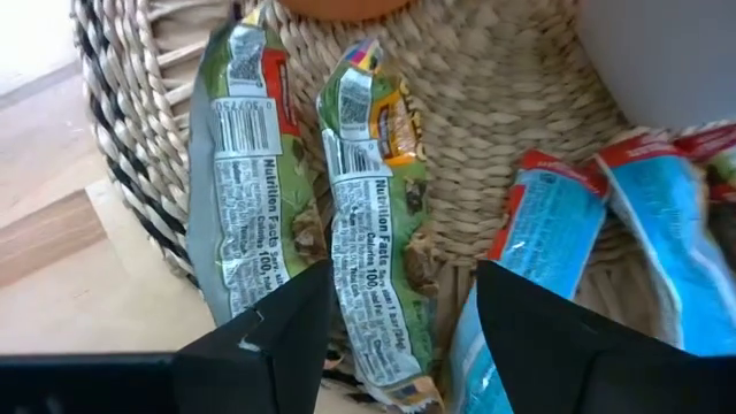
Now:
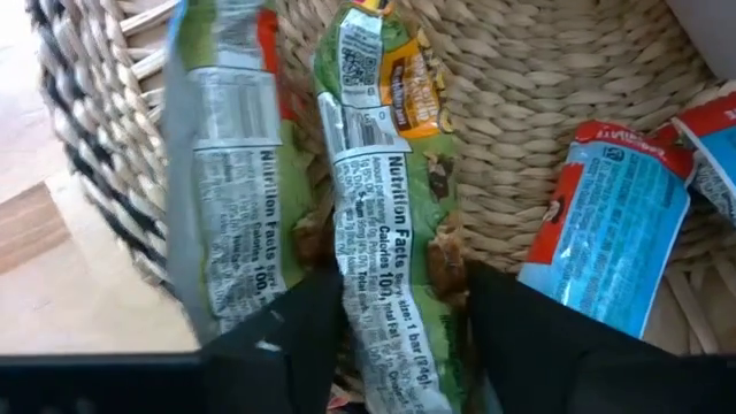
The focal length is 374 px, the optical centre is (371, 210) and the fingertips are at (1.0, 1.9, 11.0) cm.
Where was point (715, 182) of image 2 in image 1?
[621, 202]
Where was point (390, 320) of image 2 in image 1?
[375, 303]
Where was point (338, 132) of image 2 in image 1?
[337, 160]
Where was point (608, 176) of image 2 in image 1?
[543, 194]
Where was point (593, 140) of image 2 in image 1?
[535, 168]
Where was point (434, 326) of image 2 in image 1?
[408, 308]
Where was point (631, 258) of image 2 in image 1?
[558, 255]
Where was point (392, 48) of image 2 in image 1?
[379, 98]
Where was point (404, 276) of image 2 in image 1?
[386, 272]
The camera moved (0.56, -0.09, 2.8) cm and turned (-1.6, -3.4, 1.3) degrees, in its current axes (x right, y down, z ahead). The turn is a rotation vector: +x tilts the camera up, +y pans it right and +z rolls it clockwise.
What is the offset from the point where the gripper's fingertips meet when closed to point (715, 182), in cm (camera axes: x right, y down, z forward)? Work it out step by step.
In image 1: (621, 202)
Lens distortion: small
Corrected for the turn = (621, 202) rotated by (1.6, 3.4, -1.3) degrees = (654, 185)
Parallax in x = 654 − 715 = -61 px
Pixels from centre = 654 − 371 = 283 px
Depth = (focal length × move right − pixels from centre × move ahead) ÷ parallax = (374 × 0.56 − 283 × 2.8) ÷ (-61) = (209.44 − 792.4) ÷ (-61) = -582.96 ÷ (-61) = 9.6 cm
Right of the camera = (x − centre x) × depth ÷ focal length = (715 − 371) × 9.6 ÷ 374 = 8.8 cm
Down from the camera = (y − centre y) × depth ÷ focal length = (182 − 210) × 9.6 ÷ 374 = -0.7 cm
From the fingertips = (right, down, depth) − fingertips = (8.8, -0.7, 9.6) − (1.0, 1.9, 11.0) = (7.8, -2.6, -1.4) cm
Is that point where the fingertips would close? no
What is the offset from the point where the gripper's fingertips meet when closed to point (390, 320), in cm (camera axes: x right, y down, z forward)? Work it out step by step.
In image 1: (375, 303)
Lens distortion: small
Corrected for the turn = (375, 303) rotated by (1.6, 3.4, -1.3) degrees = (399, 292)
Parallax in y = 292 − 320 = -28 px
Pixels from centre = 292 − 210 = 82 px
Depth = (focal length × move down − pixels from centre × move ahead) ÷ parallax = (374 × (-0.09) − 82 × 2.8) ÷ (-28) = (-33.66 − 229.6) ÷ (-28) = -263.26 ÷ (-28) = 9.4 cm
Right of the camera = (x − centre x) × depth ÷ focal length = (390 − 371) × 9.4 ÷ 374 = 0.5 cm
Down from the camera = (y − centre y) × depth ÷ focal length = (320 − 210) × 9.4 ÷ 374 = 2.8 cm
From the fingertips = (right, down, depth) − fingertips = (0.5, 2.8, 9.4) − (1.0, 1.9, 11.0) = (-0.5, 0.9, -1.6) cm
Is that point where the fingertips would close? yes
